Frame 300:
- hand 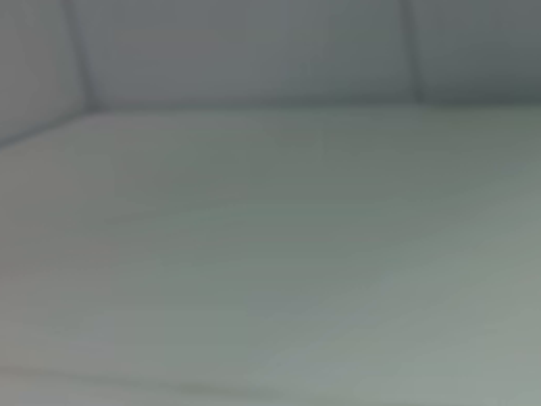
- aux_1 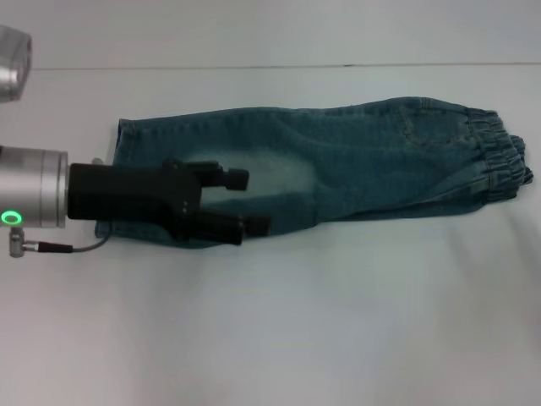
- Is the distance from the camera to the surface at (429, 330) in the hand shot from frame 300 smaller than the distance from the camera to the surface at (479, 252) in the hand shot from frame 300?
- yes
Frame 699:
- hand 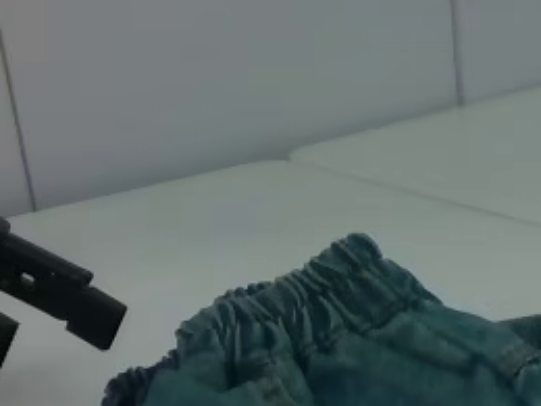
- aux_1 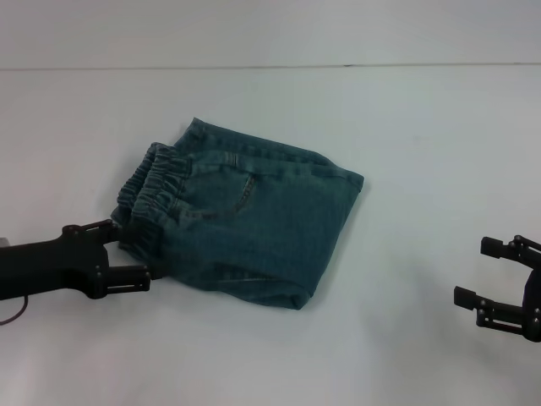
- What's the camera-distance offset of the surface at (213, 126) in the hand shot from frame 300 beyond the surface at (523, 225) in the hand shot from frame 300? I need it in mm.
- about 475 mm
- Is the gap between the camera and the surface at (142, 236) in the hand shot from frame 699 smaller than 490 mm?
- no
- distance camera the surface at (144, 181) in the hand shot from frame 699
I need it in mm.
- about 968 mm
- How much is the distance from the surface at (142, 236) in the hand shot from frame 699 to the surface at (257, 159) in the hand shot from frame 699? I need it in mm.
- about 195 mm
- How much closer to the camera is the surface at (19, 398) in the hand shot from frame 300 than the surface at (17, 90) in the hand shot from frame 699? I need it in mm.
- 246 mm
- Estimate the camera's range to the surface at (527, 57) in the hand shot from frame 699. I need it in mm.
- about 1139 mm
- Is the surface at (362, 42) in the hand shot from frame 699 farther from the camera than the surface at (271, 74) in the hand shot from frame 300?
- no
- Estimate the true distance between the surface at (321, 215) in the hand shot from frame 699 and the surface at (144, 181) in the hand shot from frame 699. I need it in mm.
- about 184 mm
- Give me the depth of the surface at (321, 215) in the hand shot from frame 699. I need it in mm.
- about 839 mm
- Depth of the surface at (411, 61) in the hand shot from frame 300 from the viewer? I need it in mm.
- about 1175 mm
